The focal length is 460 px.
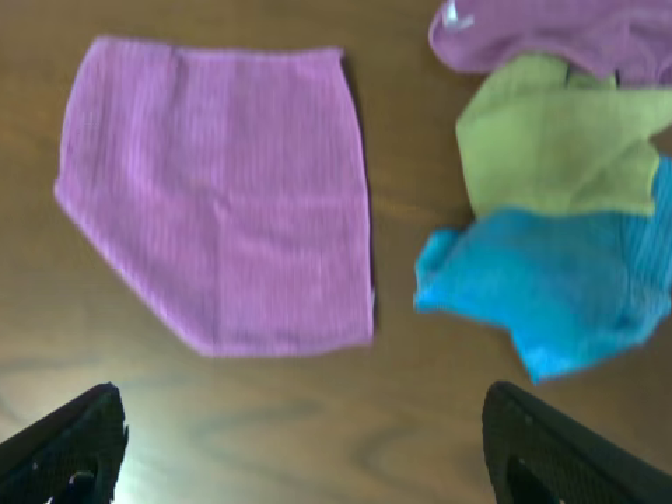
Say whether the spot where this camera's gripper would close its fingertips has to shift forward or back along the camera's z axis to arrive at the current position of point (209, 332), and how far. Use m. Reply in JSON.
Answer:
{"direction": "forward", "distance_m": 0.298}

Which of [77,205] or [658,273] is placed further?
[658,273]

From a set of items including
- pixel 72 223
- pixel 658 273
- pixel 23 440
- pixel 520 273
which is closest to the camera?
pixel 23 440

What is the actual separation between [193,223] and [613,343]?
0.387 meters

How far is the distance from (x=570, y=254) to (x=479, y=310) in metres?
0.097

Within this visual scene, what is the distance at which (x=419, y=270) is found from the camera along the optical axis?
1.383ft

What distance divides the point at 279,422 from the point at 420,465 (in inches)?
4.92

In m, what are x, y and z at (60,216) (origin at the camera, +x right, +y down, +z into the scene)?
(-0.259, -0.034, 0.405)

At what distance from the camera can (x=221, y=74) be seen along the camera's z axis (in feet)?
1.470

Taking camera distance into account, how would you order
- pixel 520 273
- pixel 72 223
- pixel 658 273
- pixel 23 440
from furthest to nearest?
pixel 658 273 > pixel 72 223 > pixel 520 273 > pixel 23 440

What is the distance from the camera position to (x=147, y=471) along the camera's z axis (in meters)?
0.369

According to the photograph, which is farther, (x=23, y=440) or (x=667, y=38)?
(x=667, y=38)

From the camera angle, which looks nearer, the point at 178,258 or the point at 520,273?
the point at 520,273

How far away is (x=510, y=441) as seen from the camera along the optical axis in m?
0.082

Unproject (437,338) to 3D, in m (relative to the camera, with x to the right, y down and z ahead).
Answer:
(0.089, 0.077, 0.414)

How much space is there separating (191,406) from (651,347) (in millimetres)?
413

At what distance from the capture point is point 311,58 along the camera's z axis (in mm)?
459

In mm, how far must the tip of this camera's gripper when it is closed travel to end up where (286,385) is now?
312

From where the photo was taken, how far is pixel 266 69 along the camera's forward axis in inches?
17.87

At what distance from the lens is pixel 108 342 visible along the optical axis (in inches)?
15.21

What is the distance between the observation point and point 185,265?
0.405 m

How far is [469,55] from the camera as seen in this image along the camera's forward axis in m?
0.459

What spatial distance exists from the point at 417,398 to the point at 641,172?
0.296 meters

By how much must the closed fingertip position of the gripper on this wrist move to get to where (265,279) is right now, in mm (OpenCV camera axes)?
(-56, -10, 313)

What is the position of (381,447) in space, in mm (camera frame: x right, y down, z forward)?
(38, 166, 391)

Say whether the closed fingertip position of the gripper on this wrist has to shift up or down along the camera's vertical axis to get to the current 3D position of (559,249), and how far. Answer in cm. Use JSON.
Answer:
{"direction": "up", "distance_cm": 3.6}

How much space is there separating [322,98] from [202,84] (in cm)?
12.2
